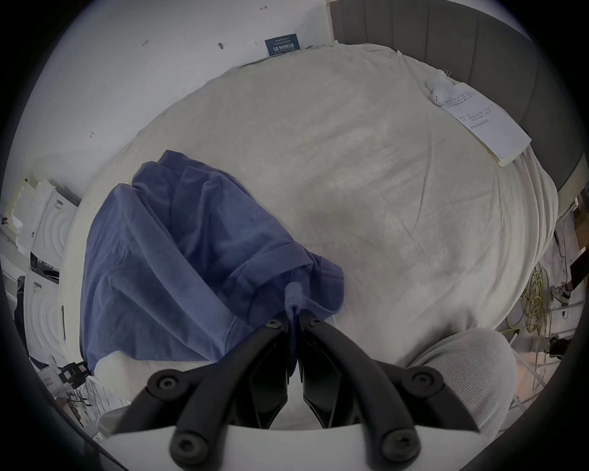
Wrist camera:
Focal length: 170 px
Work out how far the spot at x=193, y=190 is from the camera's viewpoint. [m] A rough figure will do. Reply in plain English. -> Relative to the camera, the spot at x=193, y=190 sits at a depth of 0.19 metres.
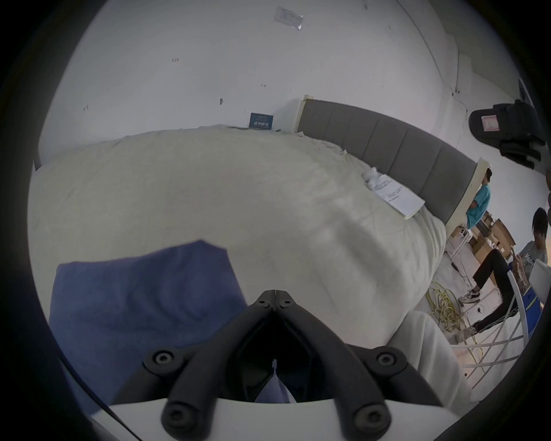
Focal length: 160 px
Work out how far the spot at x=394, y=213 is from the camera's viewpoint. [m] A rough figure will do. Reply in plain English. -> Relative to the camera, the spot at x=394, y=213 sits at a depth of 0.42 metres.
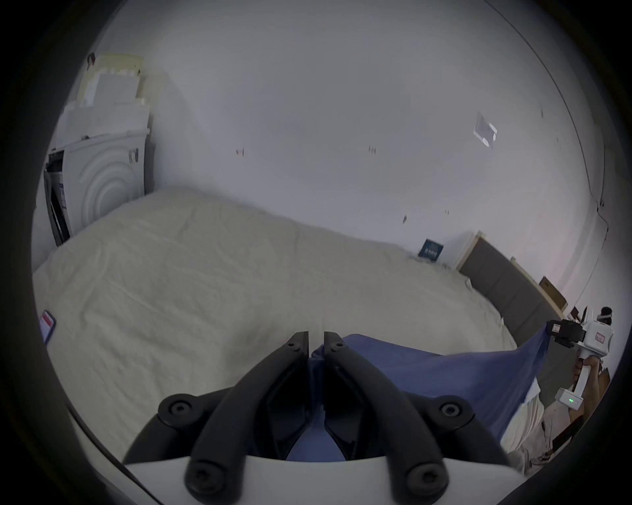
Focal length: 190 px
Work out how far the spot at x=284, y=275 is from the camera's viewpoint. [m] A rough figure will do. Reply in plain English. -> Relative to the camera, the spot at x=284, y=275 sits at a depth of 0.55 metres.
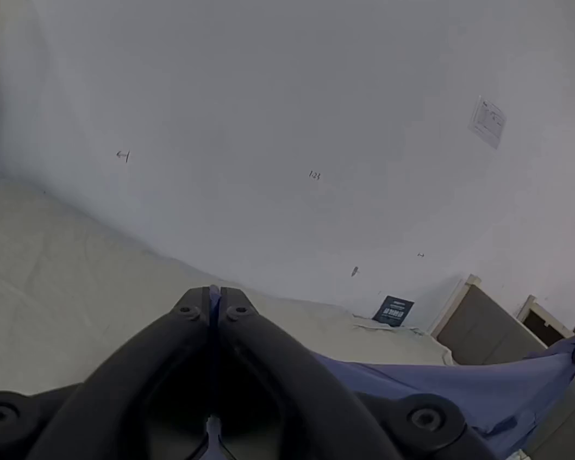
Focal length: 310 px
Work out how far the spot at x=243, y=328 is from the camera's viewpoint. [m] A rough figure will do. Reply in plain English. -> Relative to the camera, the spot at x=243, y=328 sits at a depth of 0.09 metres.
